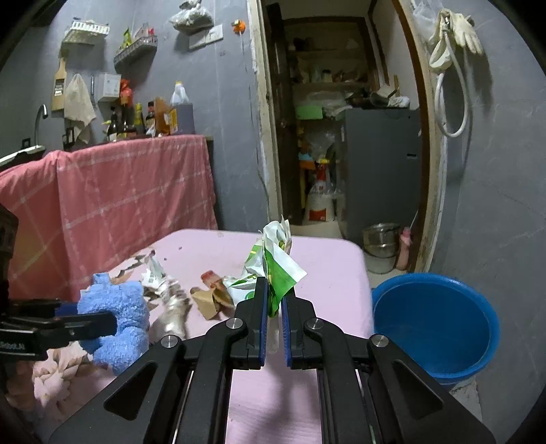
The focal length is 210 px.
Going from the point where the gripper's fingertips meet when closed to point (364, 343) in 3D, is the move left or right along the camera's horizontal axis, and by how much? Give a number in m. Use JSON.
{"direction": "right", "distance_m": 0.036}

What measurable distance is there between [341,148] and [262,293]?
1.295 metres

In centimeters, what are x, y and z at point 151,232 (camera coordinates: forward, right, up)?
(48.2, -30.9, -1.2)

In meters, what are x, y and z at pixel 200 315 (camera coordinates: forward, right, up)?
(0.227, -0.084, -0.105)

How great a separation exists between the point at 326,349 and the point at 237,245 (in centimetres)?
35.3

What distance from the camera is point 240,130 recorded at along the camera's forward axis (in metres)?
0.758

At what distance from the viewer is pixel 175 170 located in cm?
57.2

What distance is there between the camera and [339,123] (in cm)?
113.9

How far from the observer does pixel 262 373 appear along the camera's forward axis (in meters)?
0.151

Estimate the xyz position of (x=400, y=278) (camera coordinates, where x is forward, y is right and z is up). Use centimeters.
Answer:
(35.1, 25.9, -10.0)

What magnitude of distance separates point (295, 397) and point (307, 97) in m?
2.056

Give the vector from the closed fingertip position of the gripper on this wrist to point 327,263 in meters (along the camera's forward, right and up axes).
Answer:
(0.185, 0.086, -0.018)

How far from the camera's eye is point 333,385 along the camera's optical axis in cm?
4.6

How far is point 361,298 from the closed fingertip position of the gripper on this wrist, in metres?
0.157

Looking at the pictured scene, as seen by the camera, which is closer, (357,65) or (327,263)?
(327,263)

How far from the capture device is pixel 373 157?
0.993 metres

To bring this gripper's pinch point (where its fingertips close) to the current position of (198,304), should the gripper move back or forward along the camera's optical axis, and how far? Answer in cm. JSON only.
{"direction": "forward", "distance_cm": 9.7}

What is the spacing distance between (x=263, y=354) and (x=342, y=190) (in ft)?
4.337

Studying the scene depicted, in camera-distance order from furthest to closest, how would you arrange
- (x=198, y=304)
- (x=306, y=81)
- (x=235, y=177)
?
(x=306, y=81), (x=235, y=177), (x=198, y=304)

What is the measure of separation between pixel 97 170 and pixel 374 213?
1.240 meters

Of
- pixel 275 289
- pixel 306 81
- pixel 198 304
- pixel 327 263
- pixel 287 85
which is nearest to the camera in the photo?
pixel 275 289

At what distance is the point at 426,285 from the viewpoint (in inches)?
13.02

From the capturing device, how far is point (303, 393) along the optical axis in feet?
0.419

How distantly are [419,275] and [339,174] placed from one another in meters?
1.142

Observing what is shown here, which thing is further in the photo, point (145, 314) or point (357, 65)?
point (357, 65)

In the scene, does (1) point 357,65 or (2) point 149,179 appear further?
(1) point 357,65

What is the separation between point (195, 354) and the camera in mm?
63
